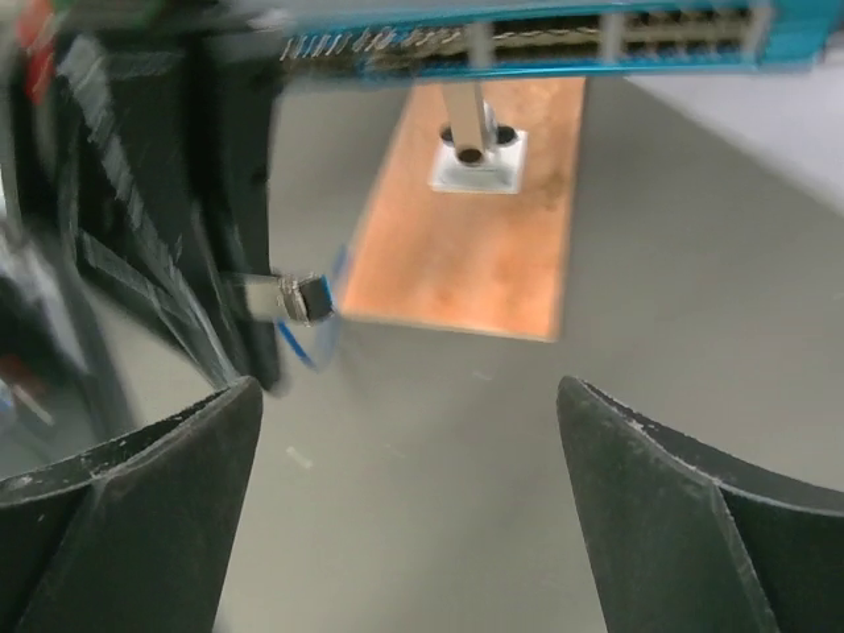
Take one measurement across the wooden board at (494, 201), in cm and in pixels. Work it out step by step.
Physical span ≈ 22.7 cm
Edge pixels: (374, 189), (570, 210)
Apparent span = √((570 - 374)² + (210 - 189)²) = 197 px
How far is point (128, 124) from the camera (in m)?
0.130
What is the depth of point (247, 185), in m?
0.168
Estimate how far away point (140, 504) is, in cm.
8.3
